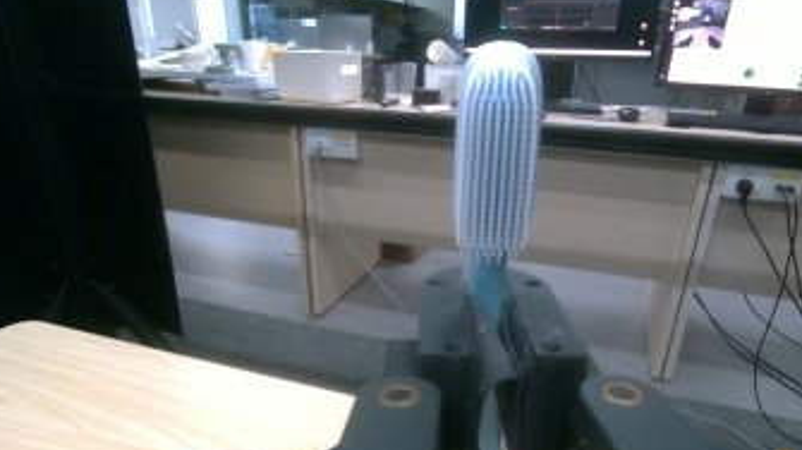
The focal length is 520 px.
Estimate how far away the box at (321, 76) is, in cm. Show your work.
Actual span ≈ 25.0 cm
Edges: (274, 76), (360, 76)
Span in the image = 360 - 274 = 86 px
Depth = focal length · actual span / span in the image = 520 · 25.0 / 86 = 151.2 cm
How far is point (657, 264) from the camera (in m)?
1.428
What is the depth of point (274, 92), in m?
1.543
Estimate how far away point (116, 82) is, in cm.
113.7
